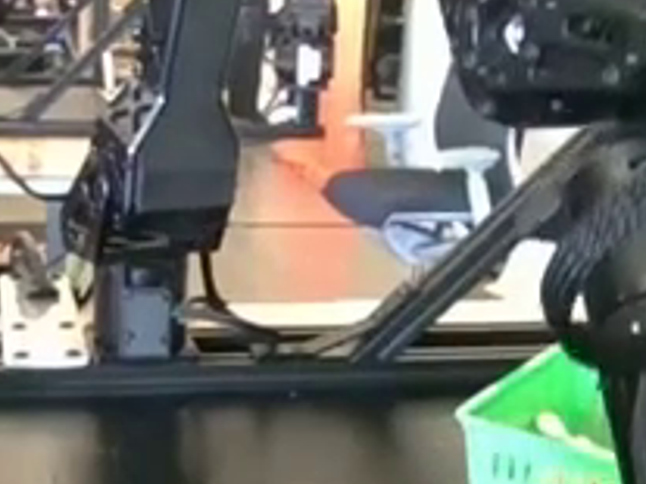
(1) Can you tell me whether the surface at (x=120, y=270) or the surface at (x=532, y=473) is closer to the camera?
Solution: the surface at (x=532, y=473)
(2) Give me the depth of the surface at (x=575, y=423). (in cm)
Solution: around 54.4 cm
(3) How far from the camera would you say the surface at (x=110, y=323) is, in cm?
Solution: around 58.7 cm
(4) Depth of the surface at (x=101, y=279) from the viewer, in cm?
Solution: around 58.7 cm
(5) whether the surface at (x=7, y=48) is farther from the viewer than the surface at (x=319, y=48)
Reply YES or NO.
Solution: YES
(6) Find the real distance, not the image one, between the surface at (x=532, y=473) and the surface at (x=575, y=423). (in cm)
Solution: around 12.0 cm
